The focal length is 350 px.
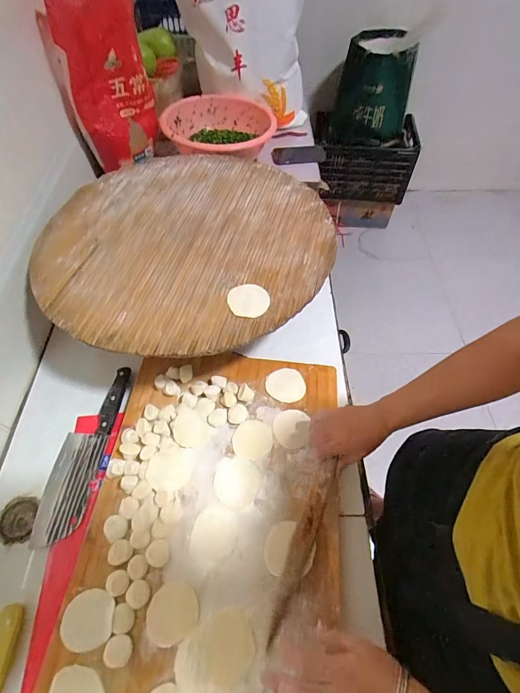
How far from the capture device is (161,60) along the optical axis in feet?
3.259

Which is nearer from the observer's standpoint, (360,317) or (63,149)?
(63,149)

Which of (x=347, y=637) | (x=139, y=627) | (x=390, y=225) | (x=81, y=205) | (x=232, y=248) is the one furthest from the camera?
(x=390, y=225)

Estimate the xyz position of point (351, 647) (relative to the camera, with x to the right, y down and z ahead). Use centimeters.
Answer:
(10.3, 33.7, 39.3)

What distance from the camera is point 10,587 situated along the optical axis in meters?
0.498

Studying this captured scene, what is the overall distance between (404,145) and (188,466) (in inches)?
72.27

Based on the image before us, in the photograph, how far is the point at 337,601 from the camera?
0.472 metres

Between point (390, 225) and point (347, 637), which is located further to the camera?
point (390, 225)

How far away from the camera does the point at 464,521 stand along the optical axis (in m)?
0.391

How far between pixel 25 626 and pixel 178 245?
60.9 centimetres

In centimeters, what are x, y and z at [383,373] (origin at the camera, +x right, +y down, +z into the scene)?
(49.4, 10.8, 140.3)

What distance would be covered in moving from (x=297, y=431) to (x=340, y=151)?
150.2 centimetres

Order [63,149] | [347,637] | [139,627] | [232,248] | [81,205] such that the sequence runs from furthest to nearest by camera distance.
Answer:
[63,149] > [81,205] > [232,248] > [139,627] > [347,637]

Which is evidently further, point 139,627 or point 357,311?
point 357,311

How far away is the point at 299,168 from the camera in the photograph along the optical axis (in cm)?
101.0

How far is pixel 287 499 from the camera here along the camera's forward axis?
0.541 m

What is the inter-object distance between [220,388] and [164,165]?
0.546m

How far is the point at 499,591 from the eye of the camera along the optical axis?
34.0 cm

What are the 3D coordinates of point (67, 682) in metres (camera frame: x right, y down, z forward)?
(-0.234, 0.408, 0.425)

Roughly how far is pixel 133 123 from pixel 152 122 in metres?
0.061

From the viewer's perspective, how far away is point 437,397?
1.483 feet

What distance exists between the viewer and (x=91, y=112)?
0.808 m
